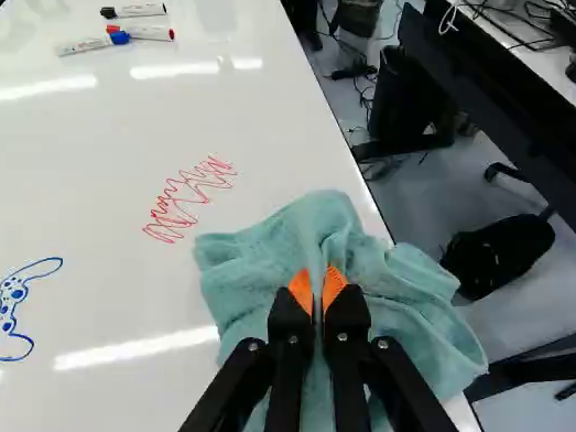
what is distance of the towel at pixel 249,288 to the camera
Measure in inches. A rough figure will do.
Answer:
It's about 8in away.
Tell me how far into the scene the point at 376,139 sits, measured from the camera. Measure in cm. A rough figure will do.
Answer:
146cm.
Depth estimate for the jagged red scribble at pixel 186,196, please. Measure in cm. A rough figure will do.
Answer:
It's 30cm away.
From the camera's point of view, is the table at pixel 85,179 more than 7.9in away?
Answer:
yep
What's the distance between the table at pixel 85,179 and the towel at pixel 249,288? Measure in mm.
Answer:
roughly 246mm
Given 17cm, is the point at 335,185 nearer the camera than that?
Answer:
nope
